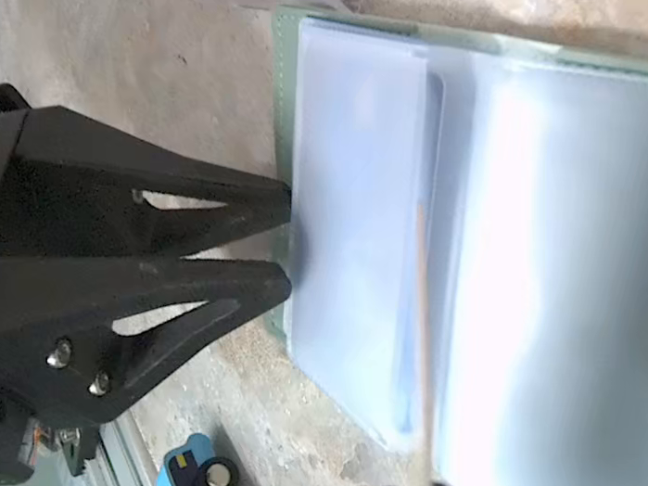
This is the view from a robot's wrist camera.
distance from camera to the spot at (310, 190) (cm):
18.4
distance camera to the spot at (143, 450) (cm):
35.2
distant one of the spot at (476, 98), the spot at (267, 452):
spot at (267, 452)
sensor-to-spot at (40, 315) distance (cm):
16.5
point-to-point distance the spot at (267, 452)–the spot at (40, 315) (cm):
11.0
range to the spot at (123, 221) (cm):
21.5
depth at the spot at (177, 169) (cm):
19.0
